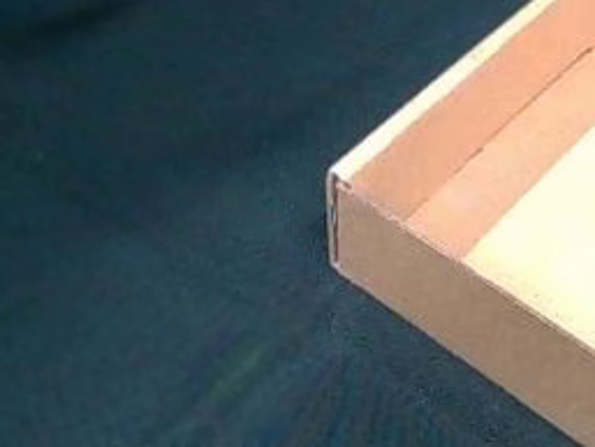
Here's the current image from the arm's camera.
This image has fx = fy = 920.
pixel <401, 387>/the tan cardboard box at <501, 142> farther from lens = tan cardboard box at <501, 142>
pixel <63, 353> z-depth (millimeters) = 247
distance camera to pixel <570, 408> (millimeters) = 219
distance from camera to pixel <373, 411> (millimeters) = 235
